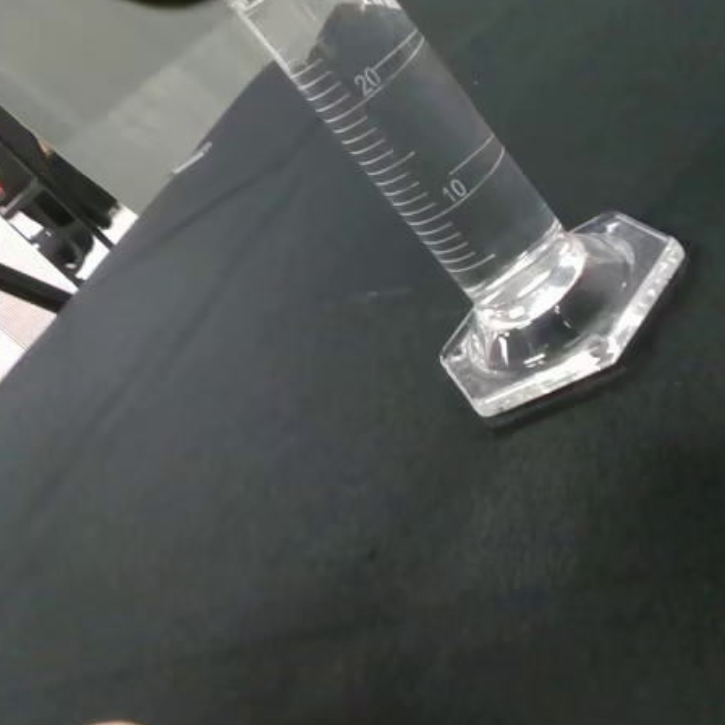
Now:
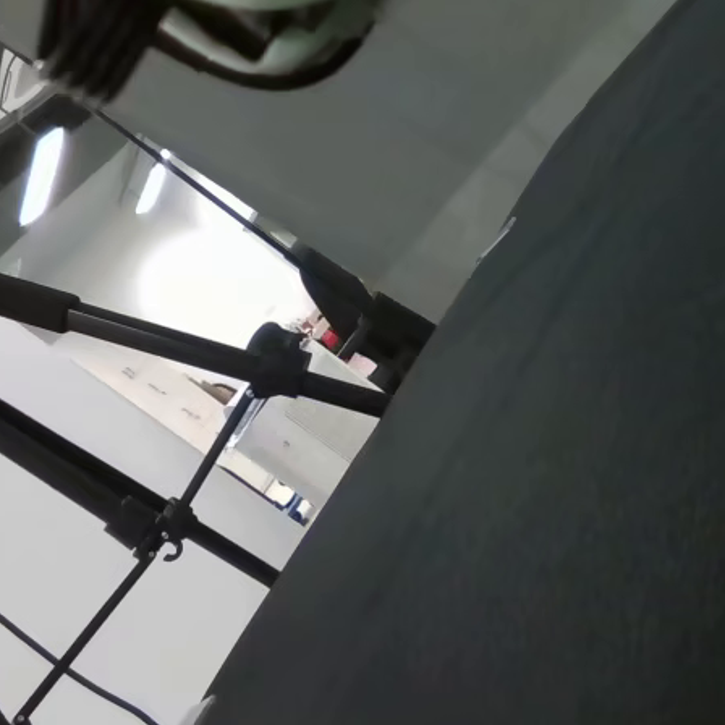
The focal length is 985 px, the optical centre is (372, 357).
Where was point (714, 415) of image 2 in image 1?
[327, 399]
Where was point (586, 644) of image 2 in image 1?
[218, 550]
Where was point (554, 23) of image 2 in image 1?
out of view
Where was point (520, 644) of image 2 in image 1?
[170, 545]
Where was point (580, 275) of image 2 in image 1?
[257, 238]
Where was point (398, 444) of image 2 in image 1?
[76, 349]
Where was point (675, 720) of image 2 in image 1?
[265, 602]
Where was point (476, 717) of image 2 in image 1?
[131, 595]
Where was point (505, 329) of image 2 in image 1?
[188, 265]
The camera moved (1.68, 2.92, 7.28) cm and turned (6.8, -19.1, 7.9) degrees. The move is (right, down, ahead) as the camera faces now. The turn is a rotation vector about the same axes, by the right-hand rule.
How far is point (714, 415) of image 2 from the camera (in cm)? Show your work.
Match in image 1: (327, 399)
Lens distortion: small
Without the rotation = (327, 399) rotated by (-6.8, 19.1, -7.9) degrees = (680, 505)
Disparity in y = 505 − 415 = 90 px
Pixels from centre = 505 − 357 = 148 px
Depth = (focal length × move down − pixels from centre × move ahead) / disparity = (985 × 2.92 − 148 × 7.28) / 90 = (2876.2 − 1077.44) / 90 = 1798.76 / 90 = 20.0 cm
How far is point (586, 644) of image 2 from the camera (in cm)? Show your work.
Match in image 1: (218, 550)
Lens distortion: small
Without the rotation = (218, 550) rotated by (-6.8, 19.1, -7.9) degrees = (587, 675)
Disparity in y = 675 − 644 = 31 px
Pixels from centre = 675 − 357 = 318 px
Depth = (focal length × move down − pixels from centre × move ahead) / disparity = (985 × 2.92 − 318 × 7.28) / 31 = (2876.2 − 2315.04) / 31 = 561.16 / 31 = 18.1 cm
